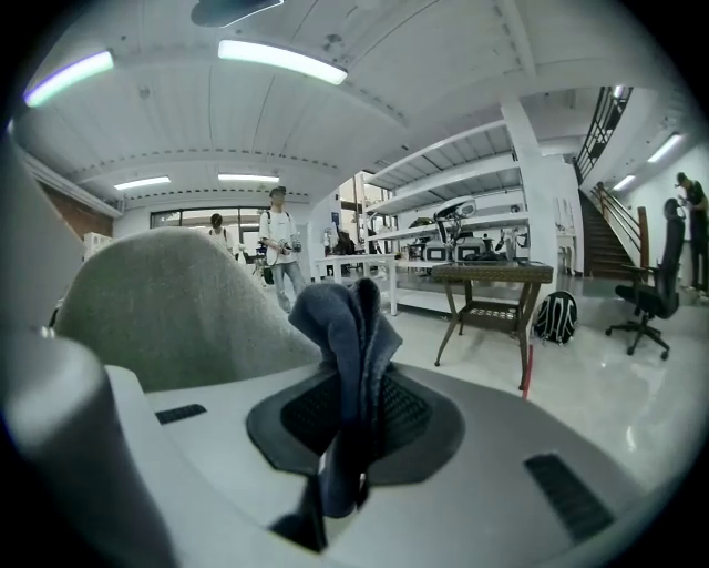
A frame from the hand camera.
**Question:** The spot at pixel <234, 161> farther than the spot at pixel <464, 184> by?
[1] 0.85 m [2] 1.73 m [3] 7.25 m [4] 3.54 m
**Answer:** 1

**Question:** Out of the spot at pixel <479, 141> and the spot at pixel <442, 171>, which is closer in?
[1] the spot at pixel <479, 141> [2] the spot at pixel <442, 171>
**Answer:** 1

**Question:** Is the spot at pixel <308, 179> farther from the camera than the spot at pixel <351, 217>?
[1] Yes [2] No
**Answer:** 2

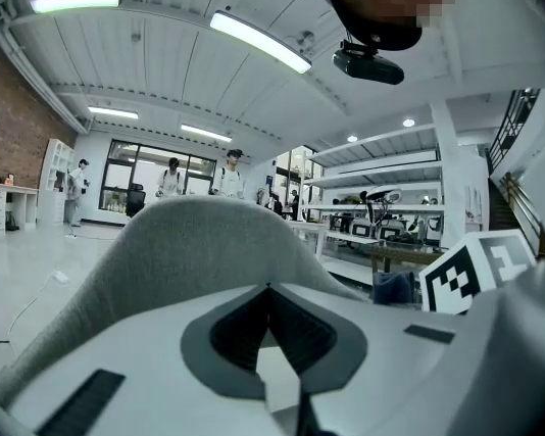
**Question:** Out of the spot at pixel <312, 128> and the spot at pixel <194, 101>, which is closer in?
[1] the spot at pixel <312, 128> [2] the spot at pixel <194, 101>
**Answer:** 2

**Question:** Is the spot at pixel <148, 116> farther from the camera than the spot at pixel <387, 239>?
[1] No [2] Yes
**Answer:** 2

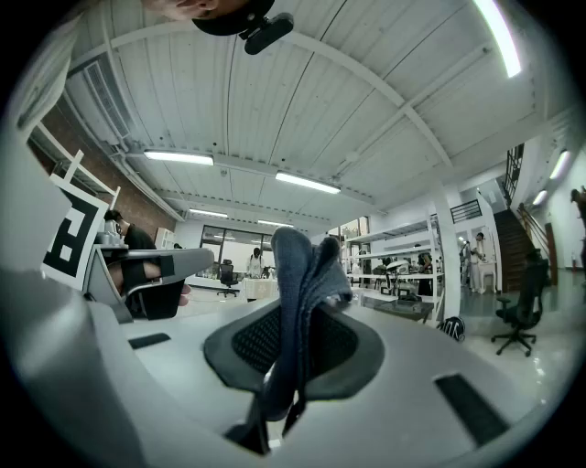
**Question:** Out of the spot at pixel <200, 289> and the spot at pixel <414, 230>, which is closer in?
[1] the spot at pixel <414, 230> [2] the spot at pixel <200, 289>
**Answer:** 1

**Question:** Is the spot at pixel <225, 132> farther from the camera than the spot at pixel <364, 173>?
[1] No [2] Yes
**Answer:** 1

